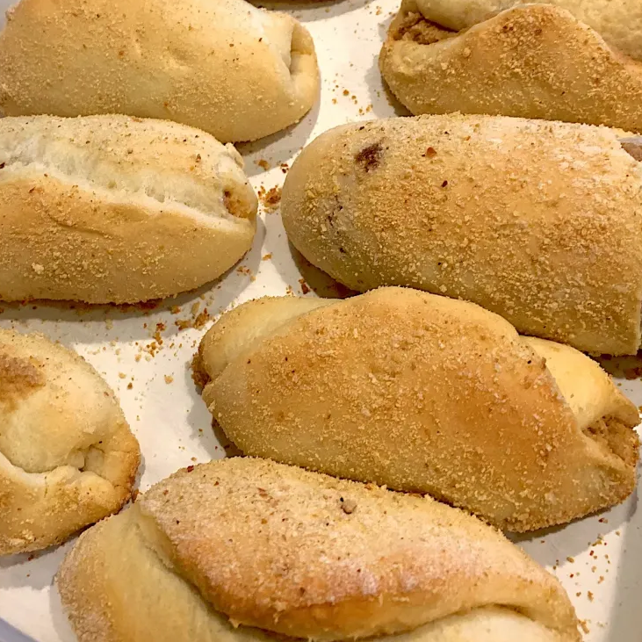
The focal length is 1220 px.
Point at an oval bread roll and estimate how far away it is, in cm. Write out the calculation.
Position in the image: (426, 402)
Edges: (202, 351), (635, 454)
Span in pixels = √((635 − 202)² + (454 − 351)²) = 445 px
True span ≈ 12.0 cm
Depth = focal length × true span ÷ span in pixels = 1220 × 12.0 ÷ 445 = 32.9 cm
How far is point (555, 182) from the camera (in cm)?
34.6
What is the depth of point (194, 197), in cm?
37.7
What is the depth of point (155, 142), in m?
0.381
